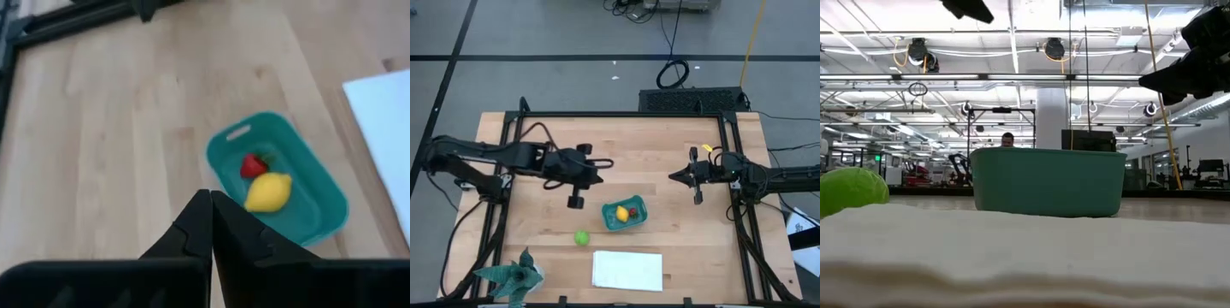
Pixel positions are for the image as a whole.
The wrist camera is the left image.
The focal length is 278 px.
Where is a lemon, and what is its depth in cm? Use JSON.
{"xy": [268, 191], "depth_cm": 30.8}
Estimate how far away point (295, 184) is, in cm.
34.0
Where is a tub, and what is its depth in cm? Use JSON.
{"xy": [314, 213], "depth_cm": 32.1}
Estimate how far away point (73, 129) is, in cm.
46.5
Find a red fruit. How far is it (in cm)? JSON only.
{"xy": [254, 165], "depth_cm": 33.3}
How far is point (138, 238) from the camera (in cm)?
36.1
